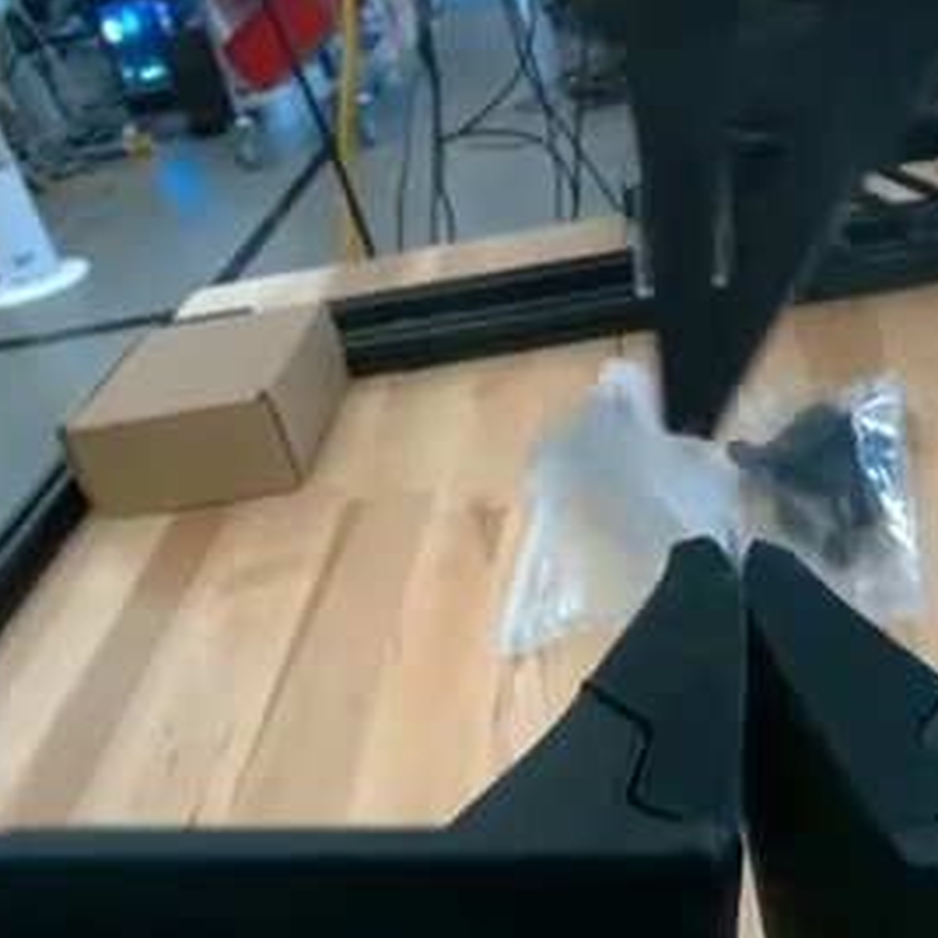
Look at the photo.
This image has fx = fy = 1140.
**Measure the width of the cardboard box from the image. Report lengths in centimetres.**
approx. 13.4 centimeters

